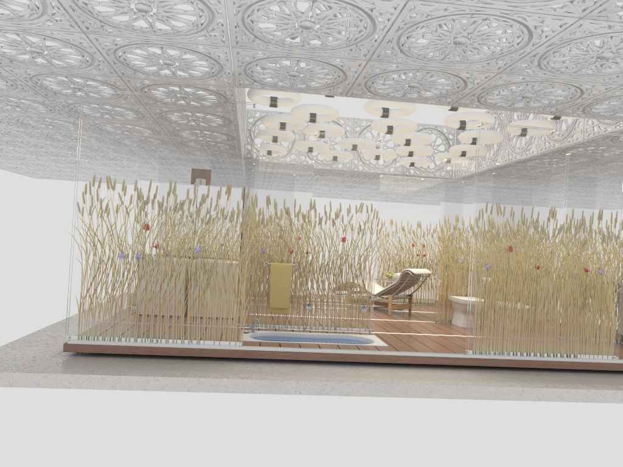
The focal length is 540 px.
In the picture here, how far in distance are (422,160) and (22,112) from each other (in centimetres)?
754

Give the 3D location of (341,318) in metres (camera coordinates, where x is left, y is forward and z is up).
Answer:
(-0.40, 7.11, -1.13)

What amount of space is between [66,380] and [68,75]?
319 cm

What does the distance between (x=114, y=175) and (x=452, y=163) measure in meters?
5.27

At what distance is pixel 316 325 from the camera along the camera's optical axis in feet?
23.2

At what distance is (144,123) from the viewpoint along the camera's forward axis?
18.5ft

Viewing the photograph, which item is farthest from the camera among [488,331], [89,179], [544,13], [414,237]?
[414,237]

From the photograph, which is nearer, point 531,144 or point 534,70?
point 534,70

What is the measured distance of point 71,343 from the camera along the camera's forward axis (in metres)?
5.55

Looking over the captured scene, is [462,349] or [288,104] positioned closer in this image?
[462,349]

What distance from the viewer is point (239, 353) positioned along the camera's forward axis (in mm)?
5740

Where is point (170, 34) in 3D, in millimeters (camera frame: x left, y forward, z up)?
(1165, 4442, 1636)

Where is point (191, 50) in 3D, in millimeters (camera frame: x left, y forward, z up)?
(1059, 4778, 1624)

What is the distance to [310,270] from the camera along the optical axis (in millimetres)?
7070

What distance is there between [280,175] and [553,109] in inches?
131

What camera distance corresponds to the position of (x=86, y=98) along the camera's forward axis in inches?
219

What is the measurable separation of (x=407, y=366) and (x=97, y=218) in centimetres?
369

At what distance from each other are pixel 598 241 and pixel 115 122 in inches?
217

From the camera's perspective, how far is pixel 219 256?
5709 mm

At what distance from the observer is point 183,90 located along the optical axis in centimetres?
615

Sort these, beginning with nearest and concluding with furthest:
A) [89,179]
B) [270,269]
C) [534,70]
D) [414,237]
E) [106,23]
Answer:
[106,23] < [534,70] < [89,179] < [270,269] < [414,237]

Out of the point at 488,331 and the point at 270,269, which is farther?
the point at 270,269

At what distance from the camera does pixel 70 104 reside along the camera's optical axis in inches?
281
